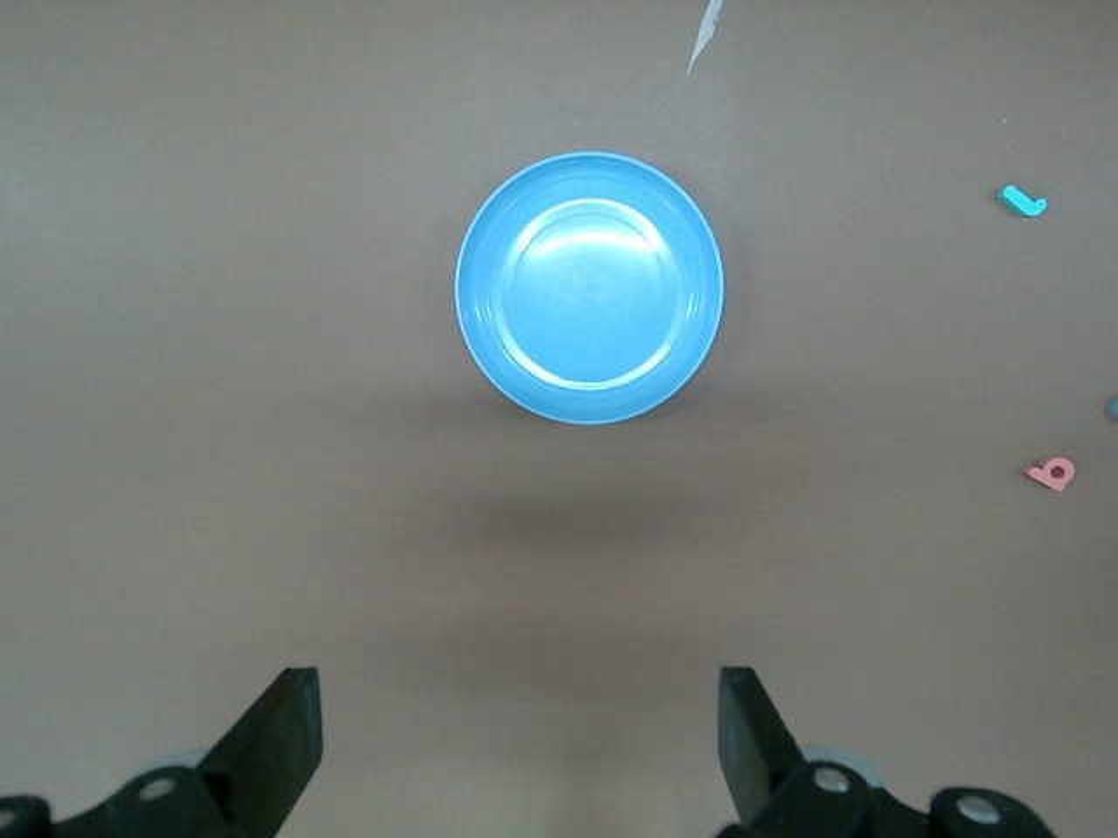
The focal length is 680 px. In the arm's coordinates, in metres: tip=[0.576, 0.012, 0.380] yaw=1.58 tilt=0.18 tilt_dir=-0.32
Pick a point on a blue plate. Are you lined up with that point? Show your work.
Blue plate: pixel (587, 288)
Where the gripper would land: (578, 384)
Gap right in the image ≈ 0.008 m
Gap up in the image ≈ 0.072 m
Image right, in the arm's axes = (cos(yaw), sin(yaw)) = (cos(1.58), sin(1.58)) = (-0.009, 1.000)
Image up, in the arm's axes = (-sin(yaw), cos(yaw)) = (-1.000, -0.009)
Move = gap right × image right + gap up × image up = 0.008 × (-0.009, 1.000) + 0.072 × (-1.000, -0.009) = (-0.072, 0.007) m
Goal = tip + move = (0.576, 0.012) + (-0.072, 0.007) = (0.504, 0.019) m
Distance to move = √((-0.072)² + 0.007²) = 0.072 m
Lined up (within 0.02 m)? 0.072 ≥ 0.02, so no
